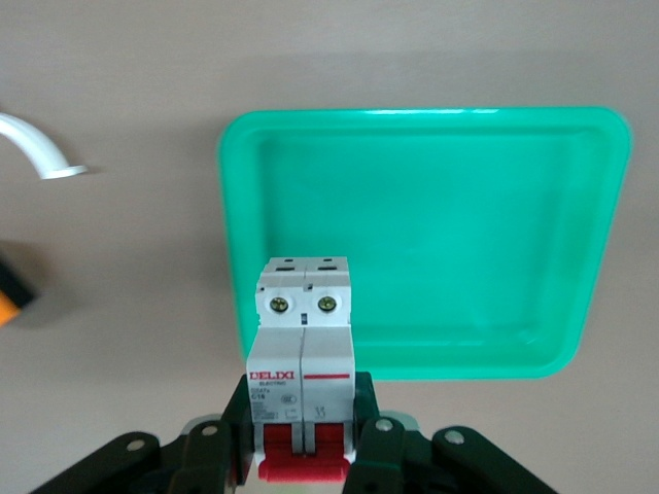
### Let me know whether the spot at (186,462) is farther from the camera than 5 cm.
yes

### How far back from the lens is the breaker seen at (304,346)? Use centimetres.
The breaker seen at (304,346) sits about 13.7 cm away.

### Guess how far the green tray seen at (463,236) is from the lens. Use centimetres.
That's 37.1 cm.

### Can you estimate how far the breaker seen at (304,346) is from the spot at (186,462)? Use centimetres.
Somewhere around 5.1 cm.

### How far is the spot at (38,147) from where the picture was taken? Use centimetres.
It's about 33.4 cm away.

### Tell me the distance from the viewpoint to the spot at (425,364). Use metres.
I'd estimate 0.403 m.

